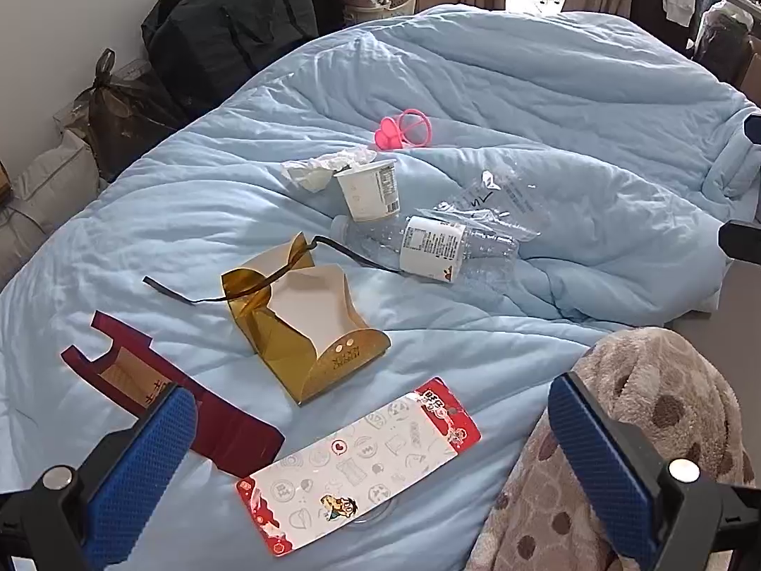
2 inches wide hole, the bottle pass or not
Nope.

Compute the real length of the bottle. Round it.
Approx. 8 inches.

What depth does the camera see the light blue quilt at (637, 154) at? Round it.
Approx. 21 inches.

